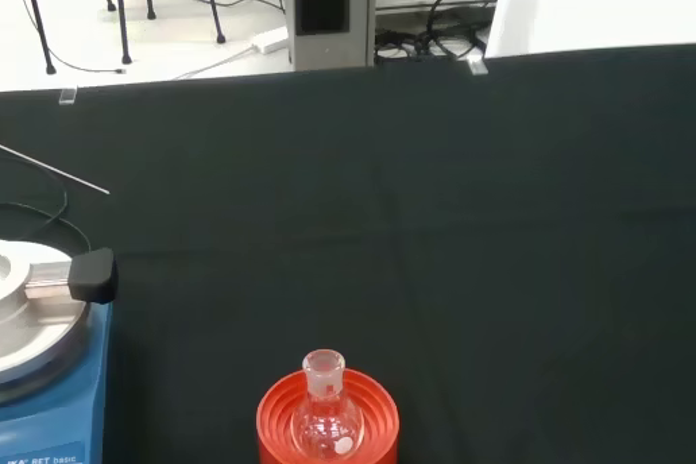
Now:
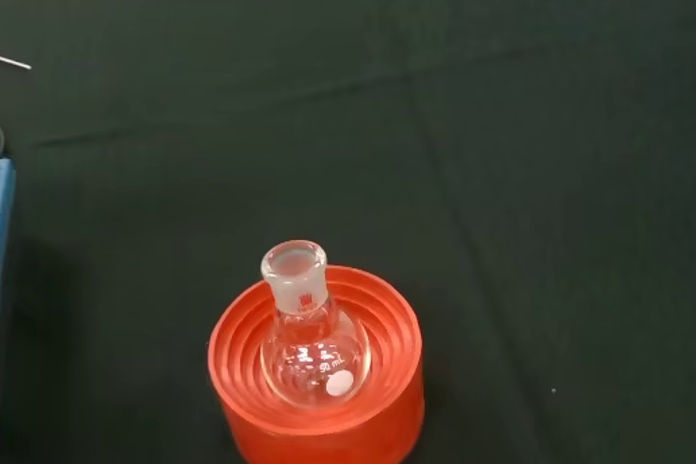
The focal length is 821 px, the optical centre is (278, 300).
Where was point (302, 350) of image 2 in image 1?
[321, 421]
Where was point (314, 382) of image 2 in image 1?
[324, 445]
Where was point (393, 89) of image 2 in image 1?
[384, 244]
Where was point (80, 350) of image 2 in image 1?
[152, 409]
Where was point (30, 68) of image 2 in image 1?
[108, 193]
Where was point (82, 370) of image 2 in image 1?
[154, 424]
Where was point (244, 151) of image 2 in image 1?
[274, 277]
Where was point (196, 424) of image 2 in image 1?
out of view
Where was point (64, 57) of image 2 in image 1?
[136, 188]
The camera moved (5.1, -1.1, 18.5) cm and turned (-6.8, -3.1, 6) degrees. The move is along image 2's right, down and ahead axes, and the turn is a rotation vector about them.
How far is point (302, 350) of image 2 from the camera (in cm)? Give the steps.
Same point in image 1: (321, 421)
Lens distortion: small
Corrected for the turn = (321, 421) rotated by (6.8, 3.1, -6) degrees = (372, 316)
Parallax in x = 372 - 302 = 70 px
Pixels from centre = 372 - 278 = 94 px
Depth = (focal length * move right - pixels from centre * move ahead) / parallax = (821 * 5.1 - 94 * 18.5) / 70 = (4187.1 - 1739) / 70 = 2448.1 / 70 = 35.0 cm
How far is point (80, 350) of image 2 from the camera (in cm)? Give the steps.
Same point in image 1: (152, 409)
Lens distortion: small
Corrected for the turn = (152, 409) rotated by (6.8, 3.1, -6) degrees = (205, 321)
Parallax in x = 205 - 80 = 125 px
Pixels from centre = 205 - 278 = -73 px
Depth = (focal length * move right - pixels from centre * move ahead) / parallax = (821 * 5.1 - (-73) * 18.5) / 125 = (4187.1 - (-1350.5)) / 125 = 5537.6 / 125 = 44.3 cm
